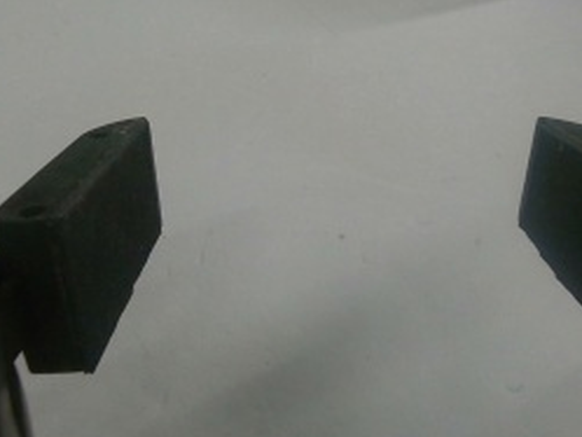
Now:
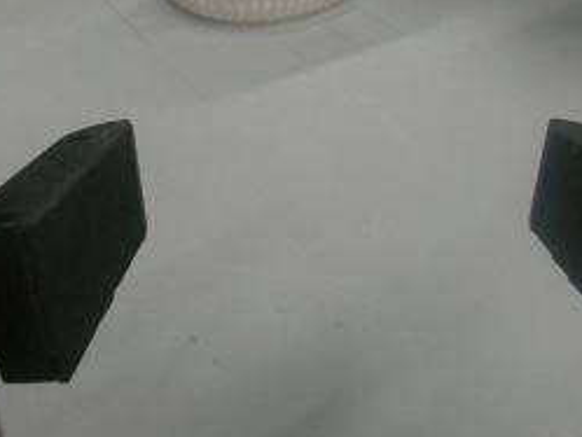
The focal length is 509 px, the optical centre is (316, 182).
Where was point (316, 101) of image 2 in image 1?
[446, 44]
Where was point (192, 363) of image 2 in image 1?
[354, 250]
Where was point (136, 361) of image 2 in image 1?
[303, 242]
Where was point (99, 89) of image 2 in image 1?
[240, 14]
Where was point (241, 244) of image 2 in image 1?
[388, 158]
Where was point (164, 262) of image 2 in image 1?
[319, 165]
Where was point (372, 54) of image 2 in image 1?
[496, 8]
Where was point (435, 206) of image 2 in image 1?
hidden
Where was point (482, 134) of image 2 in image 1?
out of view
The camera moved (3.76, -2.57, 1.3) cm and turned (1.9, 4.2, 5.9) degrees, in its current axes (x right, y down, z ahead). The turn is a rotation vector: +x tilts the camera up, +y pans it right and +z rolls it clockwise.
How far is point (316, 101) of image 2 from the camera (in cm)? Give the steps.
Same point in image 1: (446, 44)
Lens distortion: small
Corrected for the turn = (446, 44) rotated by (-1.9, -4.2, -5.9) degrees = (392, 53)
Shift in x = 392 - 316 = 76 px
Pixels from centre = 392 - 316 = 76 px
Depth = (focal length * move right - pixels from centre * move ahead) / shift = (509 * 3.76 - 76 * 1.3) / 76 = (1913.84 - 98.8) / 76 = 1815.04 / 76 = 23.9 cm
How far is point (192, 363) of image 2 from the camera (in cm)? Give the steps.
Same point in image 1: (354, 250)
Lens distortion: small
Corrected for the turn = (354, 250) rotated by (-1.9, -4.2, -5.9) degrees = (324, 265)
Shift in x = 324 - 192 = 132 px
Pixels from centre = 324 - 316 = 8 px
Depth = (focal length * move right - pixels from centre * move ahead) / shift = (509 * 3.76 - 8 * 1.3) / 132 = (1913.84 - 10.4) / 132 = 1903.44 / 132 = 14.4 cm
